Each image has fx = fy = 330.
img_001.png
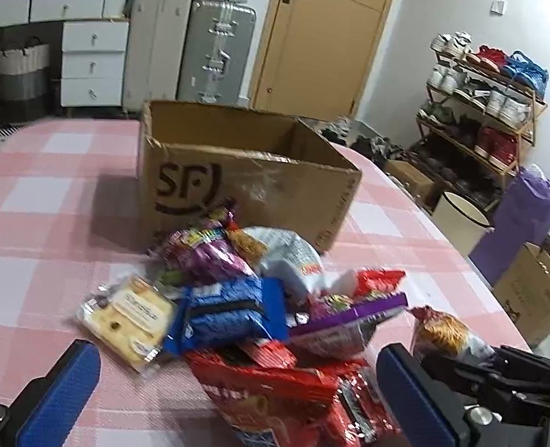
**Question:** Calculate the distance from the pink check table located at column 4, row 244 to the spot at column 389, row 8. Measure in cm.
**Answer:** 363.3 cm

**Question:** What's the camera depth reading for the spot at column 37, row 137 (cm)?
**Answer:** 50.2 cm

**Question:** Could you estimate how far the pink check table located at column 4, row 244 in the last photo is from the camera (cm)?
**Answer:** 28.4 cm

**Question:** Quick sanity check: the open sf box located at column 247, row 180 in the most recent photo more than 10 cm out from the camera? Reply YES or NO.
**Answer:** YES

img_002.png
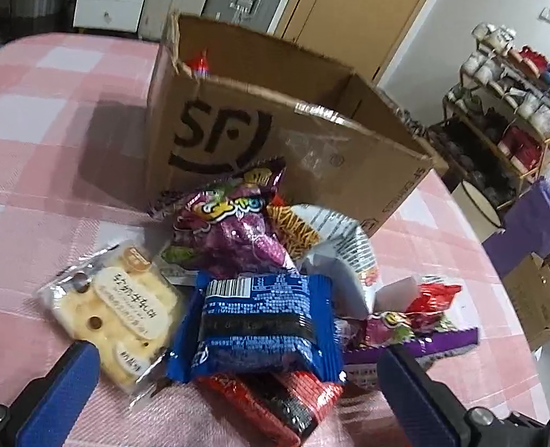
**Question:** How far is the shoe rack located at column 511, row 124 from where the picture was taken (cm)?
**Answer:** 169.0 cm

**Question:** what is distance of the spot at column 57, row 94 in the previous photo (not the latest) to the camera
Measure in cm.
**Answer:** 182.2 cm

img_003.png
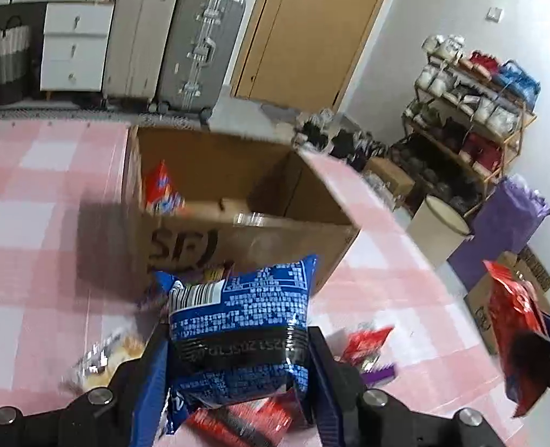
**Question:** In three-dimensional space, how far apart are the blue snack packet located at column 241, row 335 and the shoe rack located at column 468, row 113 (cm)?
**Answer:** 229.1 cm

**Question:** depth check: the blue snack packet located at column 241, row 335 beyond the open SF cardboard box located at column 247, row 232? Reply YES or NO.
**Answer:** NO

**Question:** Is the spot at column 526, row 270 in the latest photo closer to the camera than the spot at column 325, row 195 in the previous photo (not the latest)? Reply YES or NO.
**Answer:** NO

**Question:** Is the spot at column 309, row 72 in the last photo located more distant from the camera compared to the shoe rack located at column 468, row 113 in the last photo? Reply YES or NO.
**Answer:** YES

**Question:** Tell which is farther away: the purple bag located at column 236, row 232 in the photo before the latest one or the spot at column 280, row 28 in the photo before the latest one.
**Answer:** the spot at column 280, row 28 in the photo before the latest one

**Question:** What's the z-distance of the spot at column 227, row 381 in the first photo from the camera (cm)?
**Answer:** 18.9 cm

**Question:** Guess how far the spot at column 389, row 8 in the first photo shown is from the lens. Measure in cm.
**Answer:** 273.8 cm

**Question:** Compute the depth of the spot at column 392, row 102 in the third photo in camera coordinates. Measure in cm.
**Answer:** 282.4 cm

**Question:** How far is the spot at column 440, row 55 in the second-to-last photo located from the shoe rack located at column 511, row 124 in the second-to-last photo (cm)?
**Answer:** 117.2 cm

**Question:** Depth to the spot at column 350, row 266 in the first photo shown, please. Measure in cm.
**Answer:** 44.2 cm

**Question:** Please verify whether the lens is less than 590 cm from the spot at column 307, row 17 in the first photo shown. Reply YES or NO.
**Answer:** YES

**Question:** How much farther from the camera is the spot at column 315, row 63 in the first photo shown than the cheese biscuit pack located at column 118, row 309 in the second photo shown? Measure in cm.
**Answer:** 273.4 cm

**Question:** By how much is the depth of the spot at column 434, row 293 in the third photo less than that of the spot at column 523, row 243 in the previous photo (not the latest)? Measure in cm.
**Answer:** 92.6 cm

